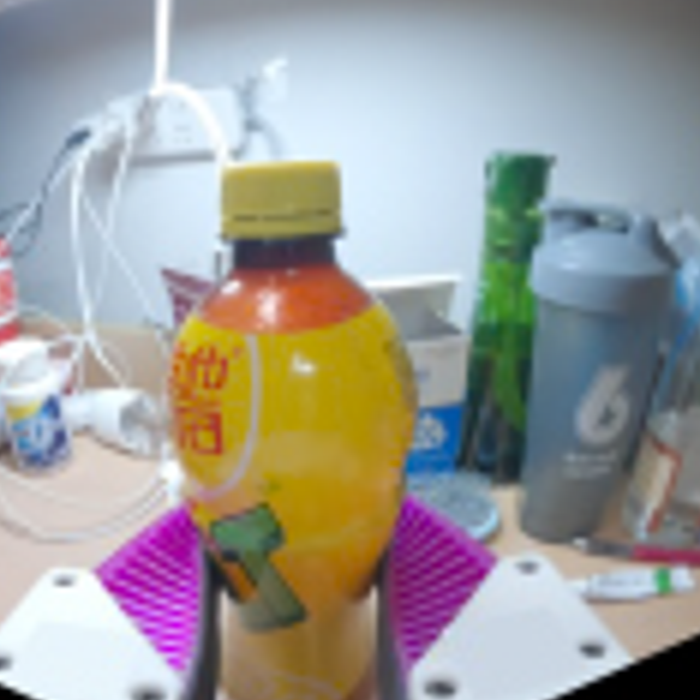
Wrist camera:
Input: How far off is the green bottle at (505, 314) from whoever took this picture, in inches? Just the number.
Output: 14.5
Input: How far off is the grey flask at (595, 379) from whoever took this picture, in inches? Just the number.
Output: 10.7
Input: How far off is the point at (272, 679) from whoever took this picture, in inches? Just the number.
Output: 4.8
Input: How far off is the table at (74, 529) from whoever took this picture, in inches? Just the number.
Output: 13.0
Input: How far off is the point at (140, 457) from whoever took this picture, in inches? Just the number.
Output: 17.0
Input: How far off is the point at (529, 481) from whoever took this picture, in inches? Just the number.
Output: 12.9
